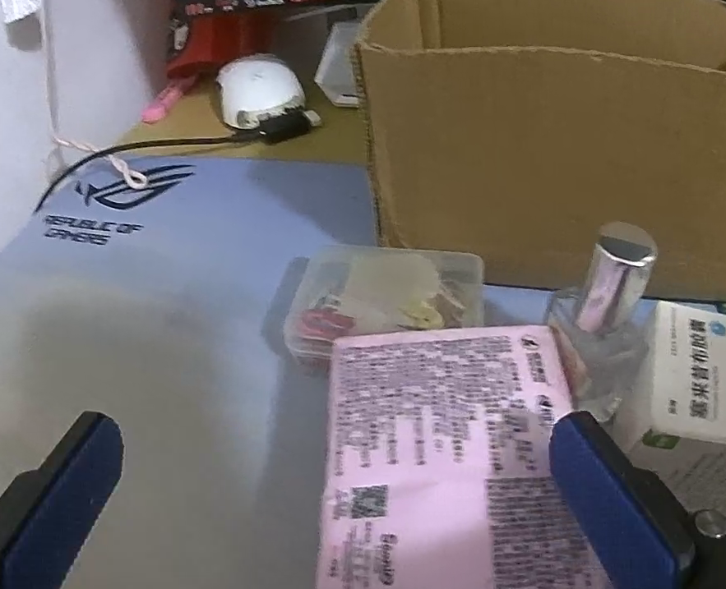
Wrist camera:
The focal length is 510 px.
I'd like the distance from the camera to the pink packet at (427,512). (Unit: inches)
Answer: ~4.3 inches
I'd like the distance from the camera to the spot at (265,469). (Unit: inches)
Answer: ~6.5 inches
I'd like the distance from the camera to the spot at (706,378). (Unit: inches)
Answer: ~4.7 inches
